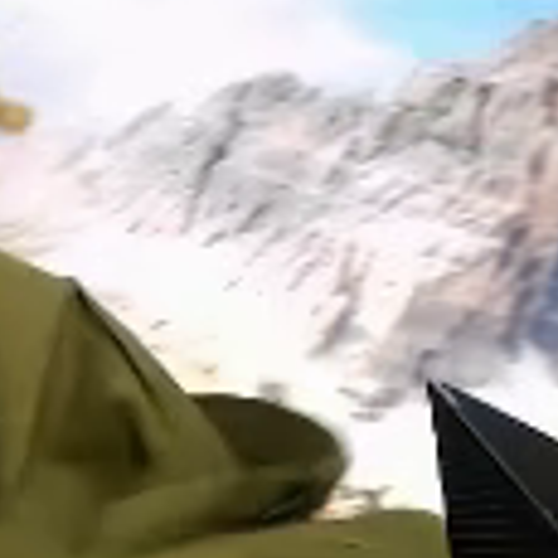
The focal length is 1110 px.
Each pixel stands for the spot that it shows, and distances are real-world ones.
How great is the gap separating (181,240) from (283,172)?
8.7cm

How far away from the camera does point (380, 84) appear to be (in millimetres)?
812

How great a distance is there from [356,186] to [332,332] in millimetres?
117

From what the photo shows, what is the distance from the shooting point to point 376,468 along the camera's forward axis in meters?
0.636

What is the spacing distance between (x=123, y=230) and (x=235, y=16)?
0.716 ft

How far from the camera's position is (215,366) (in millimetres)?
707

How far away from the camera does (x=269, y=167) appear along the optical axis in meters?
0.795

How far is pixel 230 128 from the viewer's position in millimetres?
829

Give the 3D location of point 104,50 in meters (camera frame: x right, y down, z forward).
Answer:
(-0.146, -0.191, 0.921)

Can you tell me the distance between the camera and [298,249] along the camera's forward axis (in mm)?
745

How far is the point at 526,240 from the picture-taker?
2.302 feet

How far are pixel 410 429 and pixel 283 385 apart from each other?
8.4 cm

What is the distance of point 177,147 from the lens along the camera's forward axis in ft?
2.729

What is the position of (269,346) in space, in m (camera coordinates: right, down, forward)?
(-0.006, 0.043, 0.705)

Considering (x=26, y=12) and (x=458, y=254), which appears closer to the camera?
(x=458, y=254)

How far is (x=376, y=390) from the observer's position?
66.6cm

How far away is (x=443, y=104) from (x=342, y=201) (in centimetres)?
10.3

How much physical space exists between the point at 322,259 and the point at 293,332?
5.8 cm

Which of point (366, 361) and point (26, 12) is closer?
point (366, 361)

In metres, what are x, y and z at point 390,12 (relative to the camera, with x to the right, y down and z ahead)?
(0.084, -0.202, 0.853)
